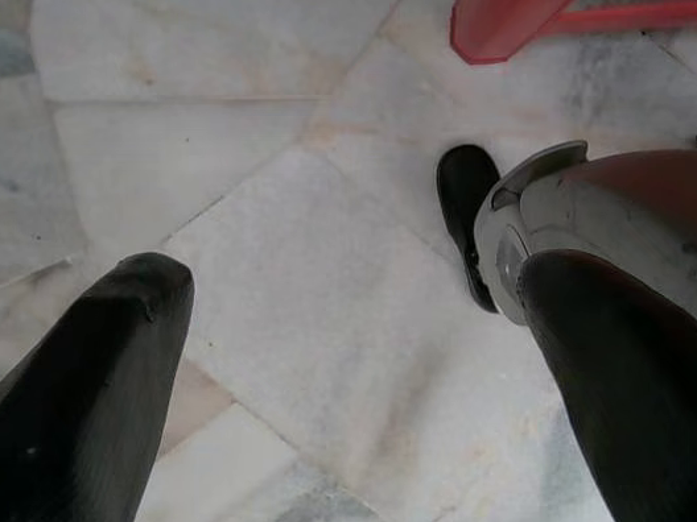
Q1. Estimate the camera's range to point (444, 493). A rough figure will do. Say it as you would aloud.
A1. sixty-nine centimetres

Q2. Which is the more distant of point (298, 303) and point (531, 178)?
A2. point (298, 303)

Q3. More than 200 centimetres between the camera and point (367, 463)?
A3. no

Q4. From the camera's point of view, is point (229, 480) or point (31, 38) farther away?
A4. point (229, 480)

